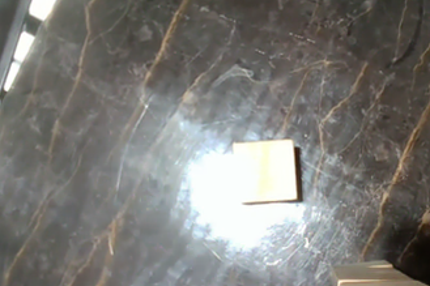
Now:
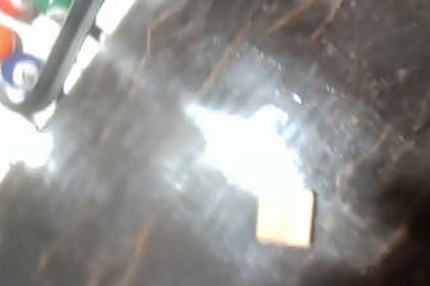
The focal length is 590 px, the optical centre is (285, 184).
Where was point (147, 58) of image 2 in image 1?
[89, 39]
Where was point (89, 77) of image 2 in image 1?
[29, 71]
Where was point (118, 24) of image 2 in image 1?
[52, 9]
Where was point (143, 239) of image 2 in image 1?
[114, 234]
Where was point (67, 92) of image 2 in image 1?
[8, 90]
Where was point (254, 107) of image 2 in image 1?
[215, 69]
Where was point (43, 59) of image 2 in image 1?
out of view
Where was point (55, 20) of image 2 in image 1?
out of view
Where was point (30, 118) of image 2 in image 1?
out of view
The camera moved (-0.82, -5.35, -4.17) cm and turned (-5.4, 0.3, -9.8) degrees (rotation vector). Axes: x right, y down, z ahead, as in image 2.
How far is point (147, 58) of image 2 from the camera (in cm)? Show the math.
Match in image 1: (89, 39)
Lens distortion: small
Corrected for the turn = (89, 39) rotated by (5.4, -0.3, 9.8) degrees = (113, -55)
Disparity in y = -55 − 58 = -113 px
Pixels from centre = -55 − 184 = -239 px
Depth = (focal length × move down − pixels from centre × move ahead) / disparity = (590 × (-5.35) − (-239) × (-4.17)) / (-113) = (-3156.5 − 996.63) / (-113) = -4153.13 / (-113) = 36.8 cm
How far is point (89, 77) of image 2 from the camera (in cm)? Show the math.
Match in image 1: (29, 71)
Lens distortion: small
Corrected for the turn = (29, 71) rotated by (5.4, -0.3, 9.8) degrees = (47, -32)
Disparity in y = -32 − 77 = -109 px
Pixels from centre = -32 − 184 = -216 px
Depth = (focal length × move down − pixels from centre × move ahead) / disparity = (590 × (-5.35) − (-216) × (-4.17)) / (-109) = (-3156.5 − 900.72) / (-109) = -4057.22 / (-109) = 37.2 cm
